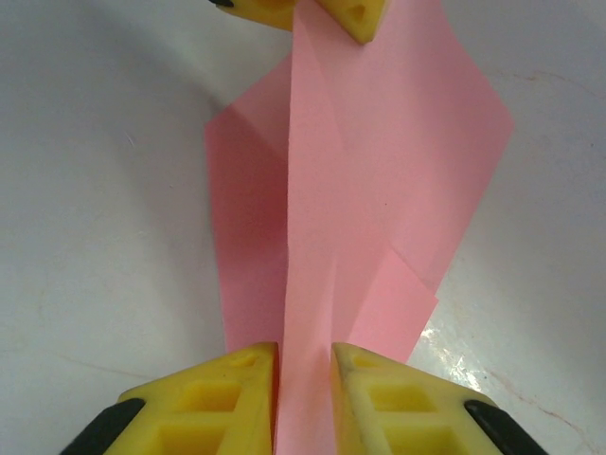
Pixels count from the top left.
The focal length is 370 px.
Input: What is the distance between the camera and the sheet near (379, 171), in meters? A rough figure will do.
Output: It's roughly 0.14 m from the lens.
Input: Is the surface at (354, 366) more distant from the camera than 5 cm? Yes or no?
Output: yes
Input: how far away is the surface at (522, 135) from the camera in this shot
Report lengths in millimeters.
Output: Roughly 170 mm from the viewpoint.
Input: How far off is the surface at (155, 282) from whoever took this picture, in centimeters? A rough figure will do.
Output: Close to 11 cm.
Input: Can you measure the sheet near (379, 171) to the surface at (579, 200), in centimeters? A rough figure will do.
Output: About 10 cm apart.
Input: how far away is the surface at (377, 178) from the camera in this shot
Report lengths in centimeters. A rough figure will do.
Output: Roughly 14 cm from the viewpoint.
